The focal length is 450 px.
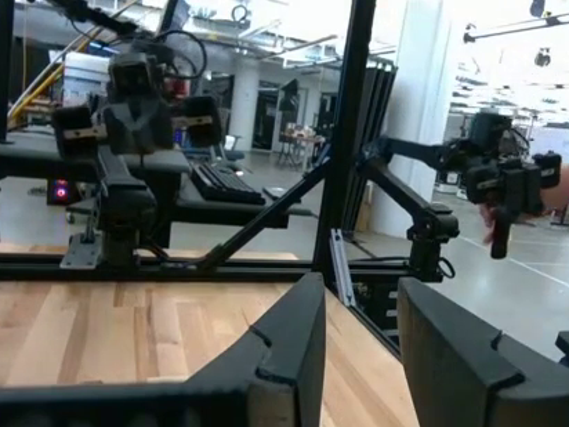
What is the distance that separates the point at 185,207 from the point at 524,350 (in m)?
1.144

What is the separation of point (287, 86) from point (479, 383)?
16.082 feet

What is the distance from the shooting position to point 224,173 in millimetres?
1460

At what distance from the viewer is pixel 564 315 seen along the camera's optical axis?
9.816 ft

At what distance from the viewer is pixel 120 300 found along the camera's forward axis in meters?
0.701

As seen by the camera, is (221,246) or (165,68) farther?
(221,246)

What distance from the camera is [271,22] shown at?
497.7 cm

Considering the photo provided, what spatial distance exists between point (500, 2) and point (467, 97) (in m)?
1.053

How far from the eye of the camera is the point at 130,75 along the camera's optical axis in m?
0.511

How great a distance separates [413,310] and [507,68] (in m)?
5.704

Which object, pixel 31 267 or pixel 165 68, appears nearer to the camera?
pixel 165 68

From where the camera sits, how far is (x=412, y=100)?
4.327 metres

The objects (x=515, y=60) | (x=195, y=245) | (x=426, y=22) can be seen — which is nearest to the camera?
(x=195, y=245)

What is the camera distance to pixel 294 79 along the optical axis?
4.817m

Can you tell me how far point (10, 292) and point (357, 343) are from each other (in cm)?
50.9

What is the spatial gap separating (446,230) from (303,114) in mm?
4161

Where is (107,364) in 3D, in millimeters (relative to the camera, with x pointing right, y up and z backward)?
(-204, -175, -535)

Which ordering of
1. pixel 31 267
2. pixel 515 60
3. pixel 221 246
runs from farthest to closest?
pixel 515 60
pixel 221 246
pixel 31 267

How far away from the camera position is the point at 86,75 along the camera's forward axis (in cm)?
99.9

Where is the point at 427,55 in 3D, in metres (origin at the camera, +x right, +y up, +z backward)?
(1.383, 1.521, -4.209)

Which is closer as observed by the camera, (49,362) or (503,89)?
(49,362)

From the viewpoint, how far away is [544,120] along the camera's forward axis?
4973mm

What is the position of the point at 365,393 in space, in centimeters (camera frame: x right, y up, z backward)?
(9.8, -21.6, -52.9)
